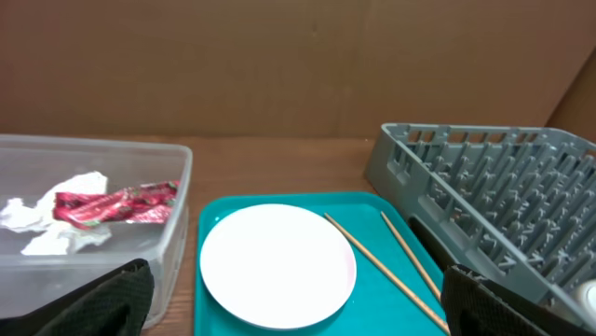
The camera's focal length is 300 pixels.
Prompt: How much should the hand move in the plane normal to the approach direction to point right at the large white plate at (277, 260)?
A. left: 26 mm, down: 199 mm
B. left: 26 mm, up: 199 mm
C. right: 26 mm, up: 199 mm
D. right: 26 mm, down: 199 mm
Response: A

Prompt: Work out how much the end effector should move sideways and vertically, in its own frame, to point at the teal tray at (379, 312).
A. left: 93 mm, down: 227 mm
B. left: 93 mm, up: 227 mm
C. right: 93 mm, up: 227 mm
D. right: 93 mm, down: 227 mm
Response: D

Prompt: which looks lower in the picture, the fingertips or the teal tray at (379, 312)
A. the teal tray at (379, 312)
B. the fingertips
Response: A

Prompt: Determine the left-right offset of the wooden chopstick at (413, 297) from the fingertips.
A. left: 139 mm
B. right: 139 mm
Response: B

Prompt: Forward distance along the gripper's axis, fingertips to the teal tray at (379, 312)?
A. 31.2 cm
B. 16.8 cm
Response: B

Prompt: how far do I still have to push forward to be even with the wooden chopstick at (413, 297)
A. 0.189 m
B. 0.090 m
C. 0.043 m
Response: A

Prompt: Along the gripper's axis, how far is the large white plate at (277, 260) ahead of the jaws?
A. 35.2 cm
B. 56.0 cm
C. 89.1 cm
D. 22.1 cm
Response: D

